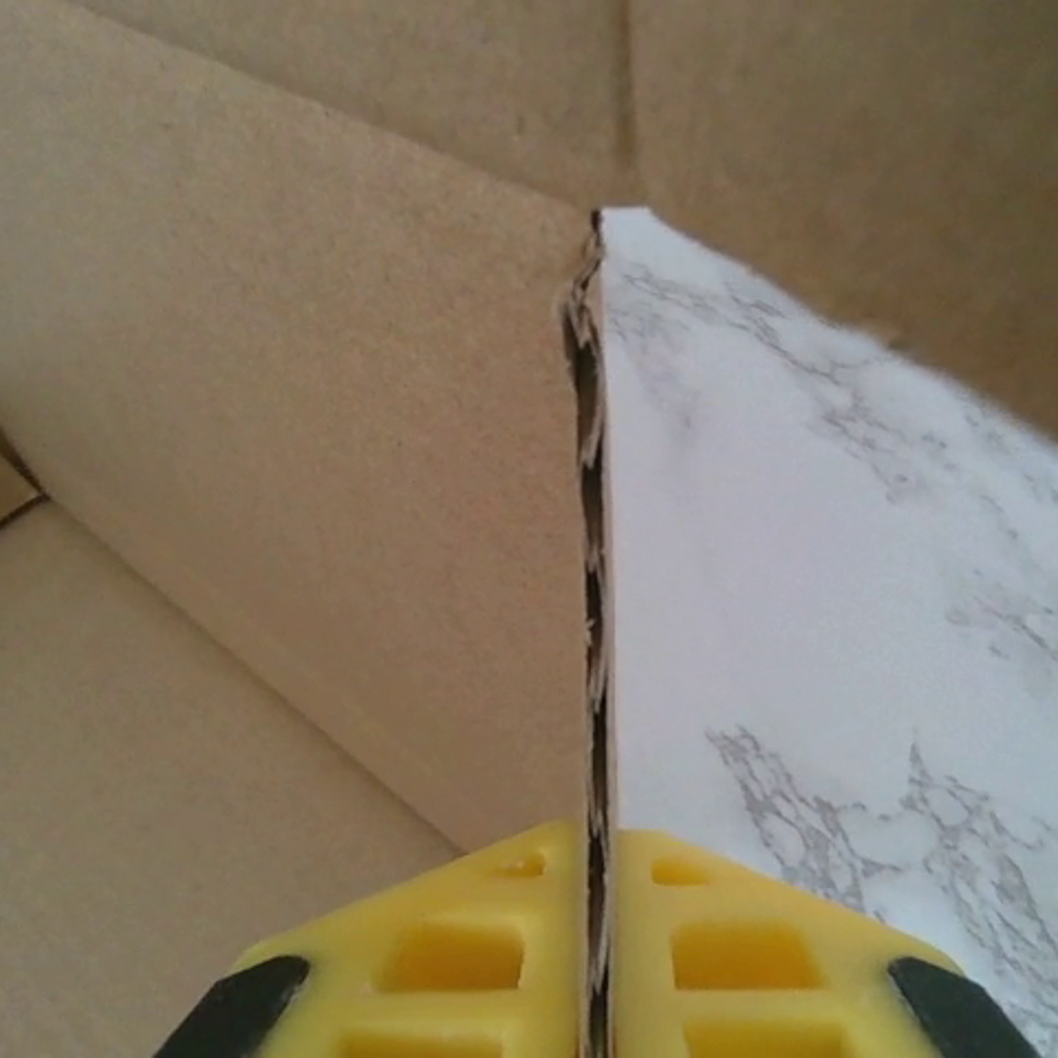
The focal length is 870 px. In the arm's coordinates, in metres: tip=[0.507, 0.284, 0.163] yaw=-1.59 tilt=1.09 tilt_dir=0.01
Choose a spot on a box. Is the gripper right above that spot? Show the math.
Box: pixel (197, 651)
Going straight down, the gripper lands at: (631, 1048)
Offset right in the image ≈ -0.135 m
Offset up in the image ≈ 0.106 m
Image right, in the arm's axes = (cos(yaw), sin(yaw)) = (cos(-1.59), sin(-1.59)) = (-0.019, -1.000)
Image up, in the arm's axes = (-sin(yaw), cos(yaw)) = (1.000, -0.019)
Move = offset right × image right + offset up × image up = -0.135 × (-0.019, -1.000) + 0.106 × (1.000, -0.019) = (0.109, 0.133) m
Goal = tip + move = (0.507, 0.284) + (0.109, 0.133) = (0.616, 0.417) m
Distance to move = √(0.109² + 0.133²) = 0.172 m
Lined up (within 0.02 m)? 0.172 ≥ 0.02, so no
